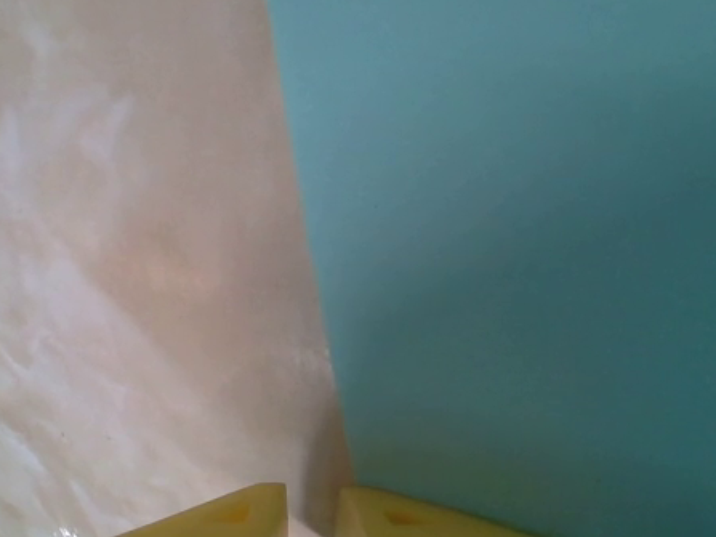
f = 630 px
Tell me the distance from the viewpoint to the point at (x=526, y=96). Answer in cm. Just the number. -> 6.2
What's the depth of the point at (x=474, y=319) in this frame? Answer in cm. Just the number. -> 7.1
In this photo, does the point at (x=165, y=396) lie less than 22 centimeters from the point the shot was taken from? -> yes
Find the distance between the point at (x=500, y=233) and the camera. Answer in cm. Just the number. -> 6.7
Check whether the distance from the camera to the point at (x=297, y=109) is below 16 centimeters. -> yes
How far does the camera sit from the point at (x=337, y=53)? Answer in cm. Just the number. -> 7.2
